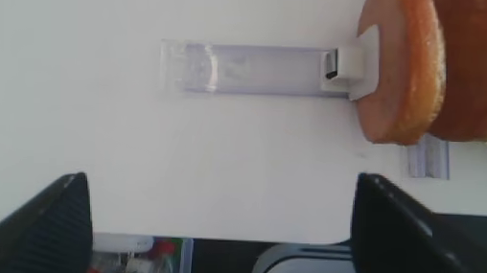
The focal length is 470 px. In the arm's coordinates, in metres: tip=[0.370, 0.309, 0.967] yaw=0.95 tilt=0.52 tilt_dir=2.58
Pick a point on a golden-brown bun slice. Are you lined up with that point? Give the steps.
Golden-brown bun slice: at (397, 113)
Spot straight below the gripper: (227, 167)
Offset right in the picture ~ 0.083 m
Offset up in the picture ~ 0.028 m
Picture right, in the arm's axes = (cos(yaw), sin(yaw)) = (cos(0.95), sin(0.95)) = (0.582, 0.813)
Picture up, in the arm's axes = (-sin(yaw), cos(yaw)) = (-0.813, 0.582)
Move = offset right * picture right + offset up * picture up = 0.083 * (0.582, 0.813) + 0.028 * (-0.813, 0.582) = (0.026, 0.084) m
Target = tip + move = (0.370, 0.309) + (0.026, 0.084) = (0.396, 0.393) m
Length of the move = sqrt(0.026**2 + 0.084**2) = 0.088 m
Lined up (within 0.02 m)? 0.088 >= 0.02, so no
